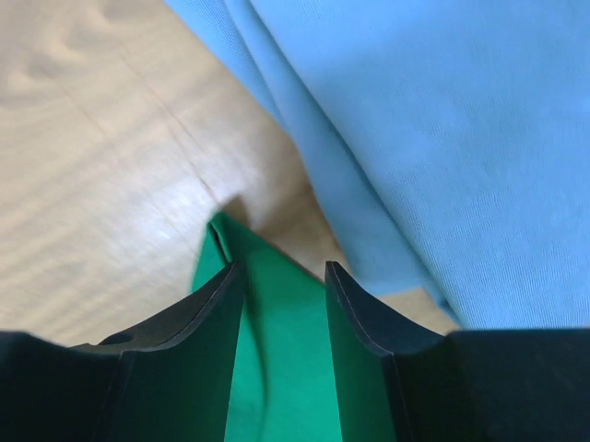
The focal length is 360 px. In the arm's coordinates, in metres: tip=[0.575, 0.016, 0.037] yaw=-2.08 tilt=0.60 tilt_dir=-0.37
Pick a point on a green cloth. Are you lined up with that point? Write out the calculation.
Green cloth: pixel (283, 401)
Spot straight below the gripper: (286, 257)
Gap right in the picture ~ -0.004 m
Gap up in the picture ~ -0.081 m
Picture right, in the arm's axes = (cos(yaw), sin(yaw)) = (cos(-2.08), sin(-2.08)) = (-0.487, -0.873)
Picture up, in the arm's axes = (-sin(yaw), cos(yaw)) = (0.873, -0.487)
Move = gap right * picture right + gap up * picture up = -0.004 * (-0.487, -0.873) + (-0.081) * (0.873, -0.487) = (-0.069, 0.043) m
Target = tip + move = (0.575, 0.016) + (-0.069, 0.043) = (0.506, 0.059) m
Distance to move = sqrt((-0.069)**2 + 0.043**2) = 0.081 m
Lined up (within 0.02 m)? 0.081 >= 0.02, so no
